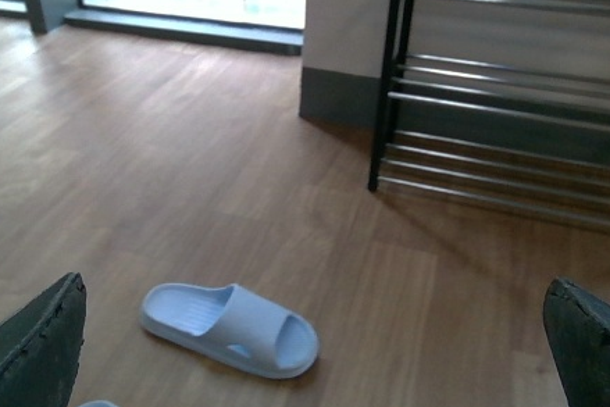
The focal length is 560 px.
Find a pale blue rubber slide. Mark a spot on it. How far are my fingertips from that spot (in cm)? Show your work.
Where the fingertips would meet: at (313, 291), depth ≈ 10.0 cm
Pale blue rubber slide: at (228, 324), depth ≈ 68.0 cm
Ahead = object depth - fingertip depth = 68.0 - 10.0 = 58.0 cm
Right of the fingertips ≈ -5.8 cm
Down from the fingertips ≈ 17.0 cm
Straight-line distance = √(ahead² + right² + down²) = √(58.0² + (-5.8)² + 17.0²) = 60.7 cm
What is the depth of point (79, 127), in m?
1.17
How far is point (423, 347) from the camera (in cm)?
70.3
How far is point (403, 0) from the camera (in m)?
1.04
